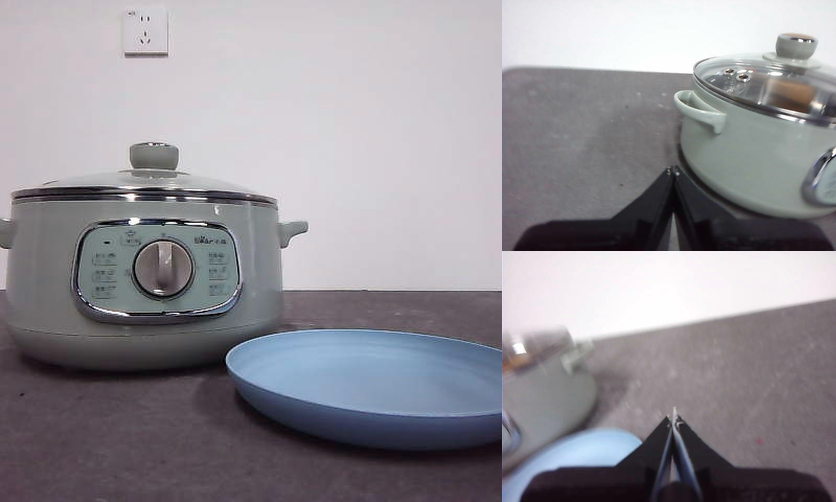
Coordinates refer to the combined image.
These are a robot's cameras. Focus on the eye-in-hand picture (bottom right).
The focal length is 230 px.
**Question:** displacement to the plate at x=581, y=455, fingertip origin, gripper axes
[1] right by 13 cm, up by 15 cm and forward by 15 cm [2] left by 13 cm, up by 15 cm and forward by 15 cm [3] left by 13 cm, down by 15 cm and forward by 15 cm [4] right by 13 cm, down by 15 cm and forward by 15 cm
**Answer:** 3

